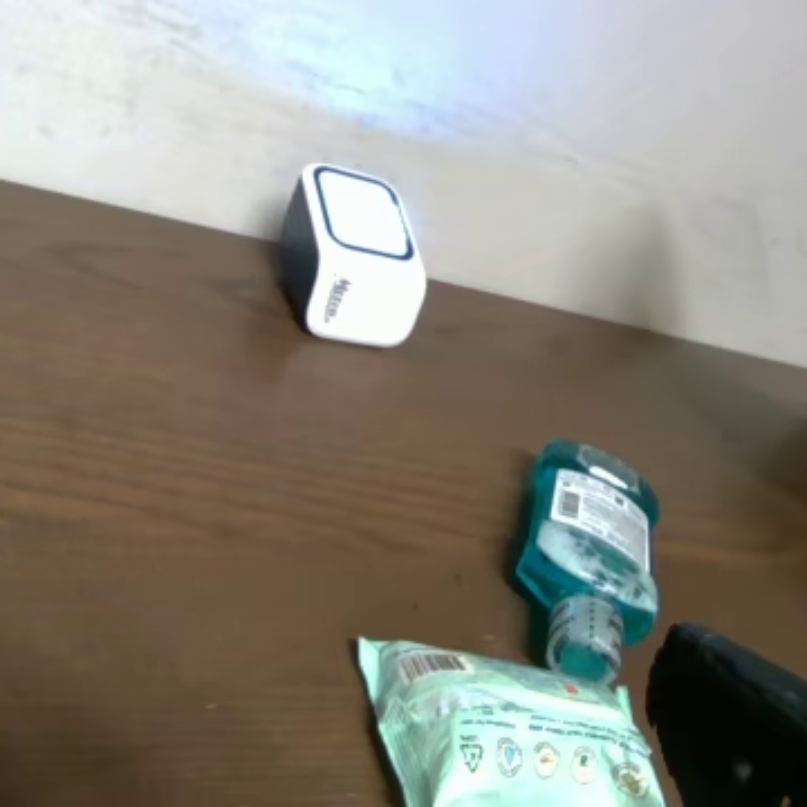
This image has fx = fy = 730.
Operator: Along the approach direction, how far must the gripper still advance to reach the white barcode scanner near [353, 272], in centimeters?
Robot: 40.8 centimeters.
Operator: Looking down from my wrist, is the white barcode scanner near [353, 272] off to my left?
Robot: Nope.
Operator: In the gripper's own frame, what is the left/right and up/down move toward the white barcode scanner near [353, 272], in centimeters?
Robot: 3.7 centimeters right and 6.3 centimeters down.
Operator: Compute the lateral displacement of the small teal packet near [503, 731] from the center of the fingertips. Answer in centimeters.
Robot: 7.5 centimeters right.
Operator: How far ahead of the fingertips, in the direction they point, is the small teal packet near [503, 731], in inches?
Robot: 4.4 inches.
